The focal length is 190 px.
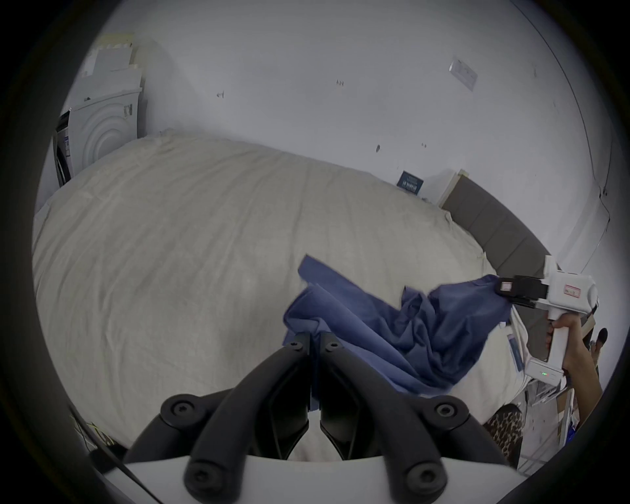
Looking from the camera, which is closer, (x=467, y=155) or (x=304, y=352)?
(x=304, y=352)

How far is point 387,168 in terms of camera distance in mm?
1026

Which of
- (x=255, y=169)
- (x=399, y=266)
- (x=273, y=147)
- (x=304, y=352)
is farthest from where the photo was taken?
(x=273, y=147)

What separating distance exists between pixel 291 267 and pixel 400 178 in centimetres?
107.1

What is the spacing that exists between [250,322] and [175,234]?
22.7cm

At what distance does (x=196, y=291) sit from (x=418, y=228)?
72.3 centimetres

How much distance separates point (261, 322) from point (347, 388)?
0.208 m

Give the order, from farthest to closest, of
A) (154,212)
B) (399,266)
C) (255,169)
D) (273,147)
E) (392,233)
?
(273,147), (255,169), (392,233), (399,266), (154,212)

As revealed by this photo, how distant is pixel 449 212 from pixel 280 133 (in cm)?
114.2

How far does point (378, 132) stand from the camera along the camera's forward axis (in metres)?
0.884

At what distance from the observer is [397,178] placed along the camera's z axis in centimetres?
107.0

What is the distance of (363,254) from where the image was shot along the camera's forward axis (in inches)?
16.72

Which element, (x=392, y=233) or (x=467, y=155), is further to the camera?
(x=467, y=155)

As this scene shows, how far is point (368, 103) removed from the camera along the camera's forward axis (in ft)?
2.548

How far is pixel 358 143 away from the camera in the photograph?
93.6 centimetres

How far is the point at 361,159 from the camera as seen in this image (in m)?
1.001

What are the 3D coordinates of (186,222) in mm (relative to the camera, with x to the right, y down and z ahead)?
(-264, -62, 320)

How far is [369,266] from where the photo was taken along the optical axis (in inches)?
15.75

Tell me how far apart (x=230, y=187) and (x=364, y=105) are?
86.5 centimetres

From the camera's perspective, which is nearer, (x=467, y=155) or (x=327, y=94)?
(x=327, y=94)

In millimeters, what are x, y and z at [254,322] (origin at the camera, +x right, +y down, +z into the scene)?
(-85, 98, 241)

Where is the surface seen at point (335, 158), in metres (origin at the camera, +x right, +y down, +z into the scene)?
(0.120, -0.553, 1.003)

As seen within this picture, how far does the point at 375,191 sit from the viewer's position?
2.635 ft
